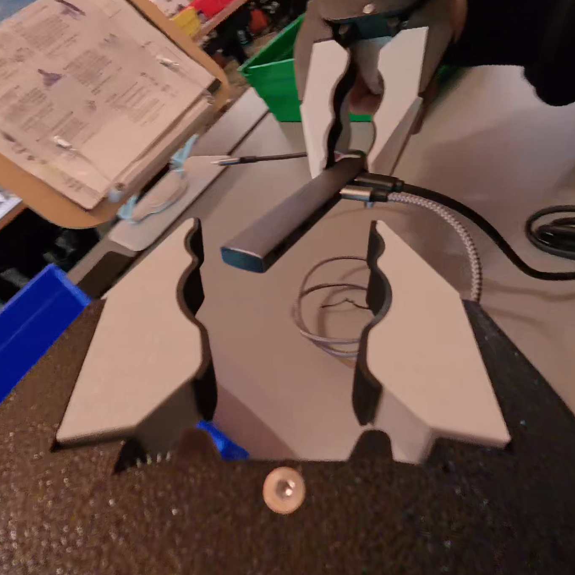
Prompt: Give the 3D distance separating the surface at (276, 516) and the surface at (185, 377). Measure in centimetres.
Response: 3.2cm.

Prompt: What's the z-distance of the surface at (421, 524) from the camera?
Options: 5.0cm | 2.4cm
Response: 5.0cm

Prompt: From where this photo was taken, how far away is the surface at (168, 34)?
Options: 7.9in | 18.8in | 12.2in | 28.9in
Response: 18.8in

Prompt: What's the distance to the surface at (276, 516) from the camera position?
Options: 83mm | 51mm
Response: 51mm

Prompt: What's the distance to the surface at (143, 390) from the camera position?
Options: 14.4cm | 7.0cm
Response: 7.0cm

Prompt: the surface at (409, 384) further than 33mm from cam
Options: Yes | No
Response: Yes

